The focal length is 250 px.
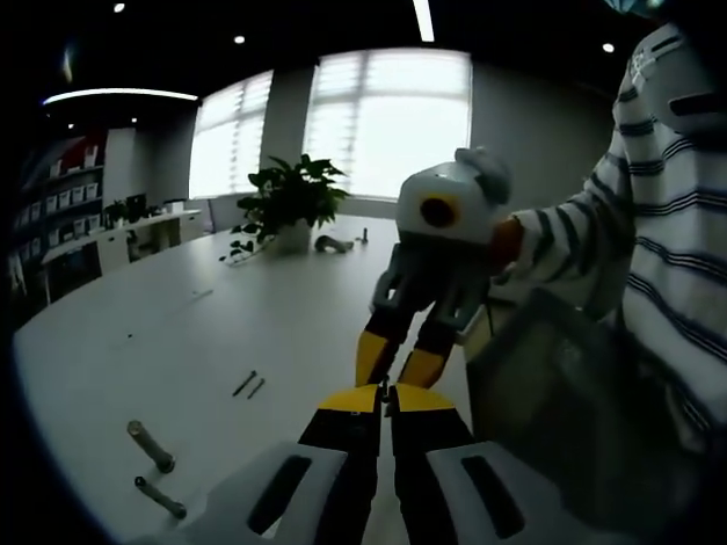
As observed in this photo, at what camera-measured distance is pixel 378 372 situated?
5.91 inches

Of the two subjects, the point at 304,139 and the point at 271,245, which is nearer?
the point at 271,245

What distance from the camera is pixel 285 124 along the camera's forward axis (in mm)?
2422

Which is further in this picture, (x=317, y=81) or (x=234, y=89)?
(x=234, y=89)

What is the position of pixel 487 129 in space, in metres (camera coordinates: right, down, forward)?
(1.173, -1.407, 1.859)

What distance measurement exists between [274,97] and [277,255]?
9.051 feet

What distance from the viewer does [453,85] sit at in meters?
1.860

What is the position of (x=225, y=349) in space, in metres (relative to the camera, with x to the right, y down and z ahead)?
(-0.221, 0.120, 0.331)

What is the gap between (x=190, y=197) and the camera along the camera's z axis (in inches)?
131.21

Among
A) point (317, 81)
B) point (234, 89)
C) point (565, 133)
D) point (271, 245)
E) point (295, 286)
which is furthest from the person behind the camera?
point (234, 89)

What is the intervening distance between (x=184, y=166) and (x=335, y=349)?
472.2cm

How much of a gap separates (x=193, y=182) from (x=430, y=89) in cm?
384.0

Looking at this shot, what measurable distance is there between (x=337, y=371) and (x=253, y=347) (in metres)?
0.144

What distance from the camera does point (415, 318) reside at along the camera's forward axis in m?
0.469

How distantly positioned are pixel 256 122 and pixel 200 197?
1.597m

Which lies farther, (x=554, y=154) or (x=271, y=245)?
(x=554, y=154)

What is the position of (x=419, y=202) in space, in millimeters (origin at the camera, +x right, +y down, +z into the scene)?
(38, -48, 160)

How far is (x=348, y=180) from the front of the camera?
2.468 meters

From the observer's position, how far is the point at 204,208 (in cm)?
323.8

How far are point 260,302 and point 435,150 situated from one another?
2281 mm

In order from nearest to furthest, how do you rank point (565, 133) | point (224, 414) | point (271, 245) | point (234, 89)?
1. point (224, 414)
2. point (271, 245)
3. point (565, 133)
4. point (234, 89)

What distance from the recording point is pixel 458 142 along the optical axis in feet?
6.725

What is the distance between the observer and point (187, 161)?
3177 millimetres
